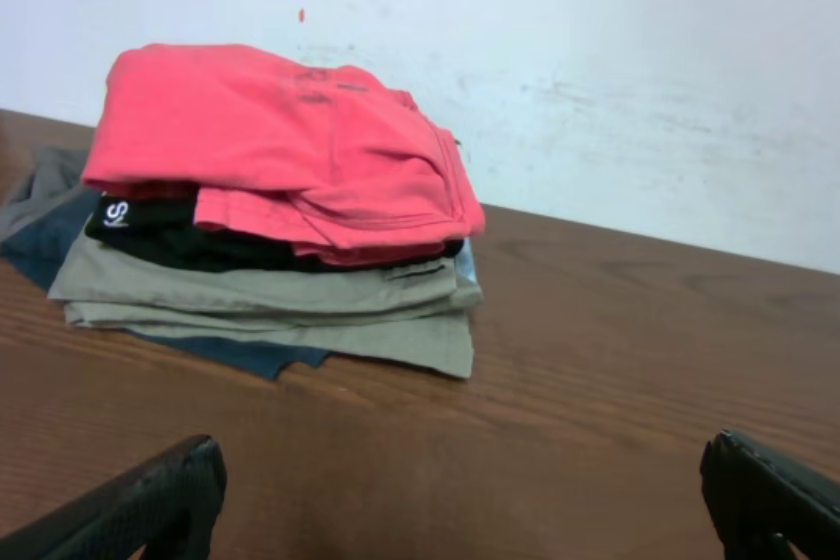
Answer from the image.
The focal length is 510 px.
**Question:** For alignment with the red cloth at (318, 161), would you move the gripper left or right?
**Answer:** Left.

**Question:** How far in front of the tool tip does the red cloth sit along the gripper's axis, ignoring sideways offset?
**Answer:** 0.232 m.

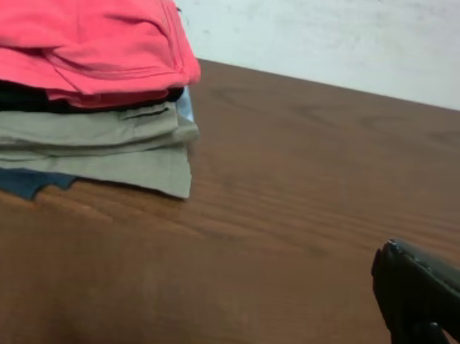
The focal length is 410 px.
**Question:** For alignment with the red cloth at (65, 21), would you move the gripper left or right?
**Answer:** Left.

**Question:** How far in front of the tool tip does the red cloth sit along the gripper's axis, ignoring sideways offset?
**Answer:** 0.232 m.

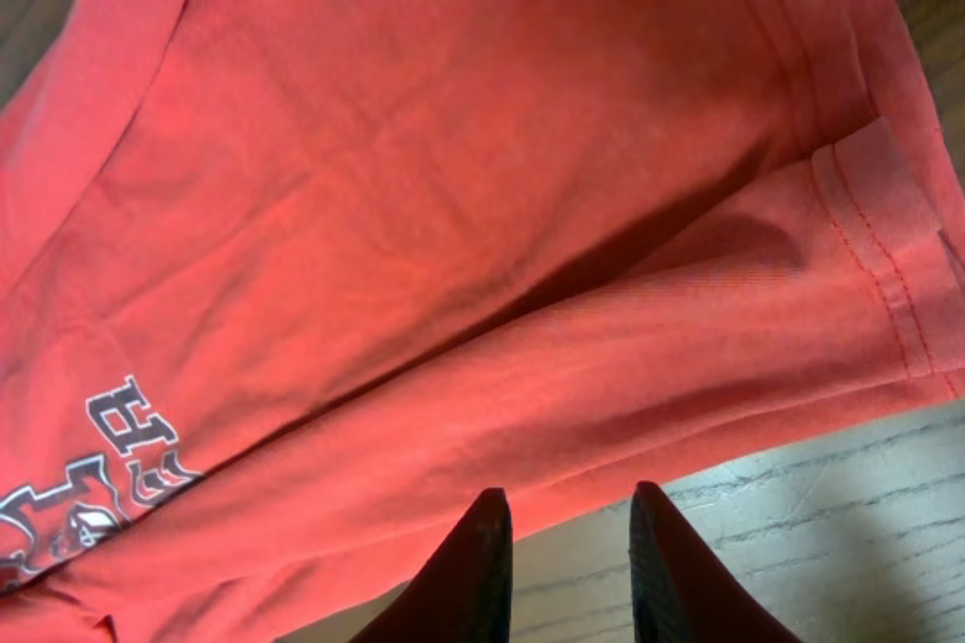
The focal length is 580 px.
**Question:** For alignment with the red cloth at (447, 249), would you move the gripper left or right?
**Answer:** Left.

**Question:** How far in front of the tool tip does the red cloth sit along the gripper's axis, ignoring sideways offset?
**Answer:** 0.125 m.

